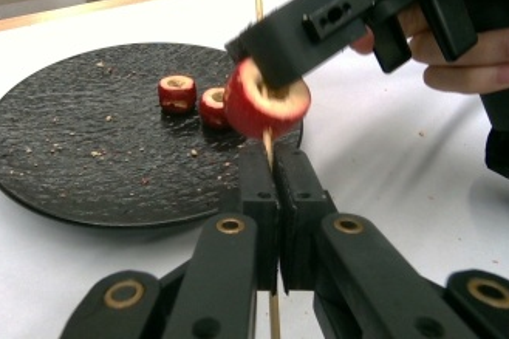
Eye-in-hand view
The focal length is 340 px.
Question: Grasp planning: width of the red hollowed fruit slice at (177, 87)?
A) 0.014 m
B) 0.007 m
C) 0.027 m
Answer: C

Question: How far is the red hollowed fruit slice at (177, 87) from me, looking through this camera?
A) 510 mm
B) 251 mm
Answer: B

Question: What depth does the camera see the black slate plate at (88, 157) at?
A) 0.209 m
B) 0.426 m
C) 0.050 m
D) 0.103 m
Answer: A

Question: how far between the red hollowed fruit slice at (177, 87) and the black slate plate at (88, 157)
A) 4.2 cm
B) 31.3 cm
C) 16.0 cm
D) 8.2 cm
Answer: D

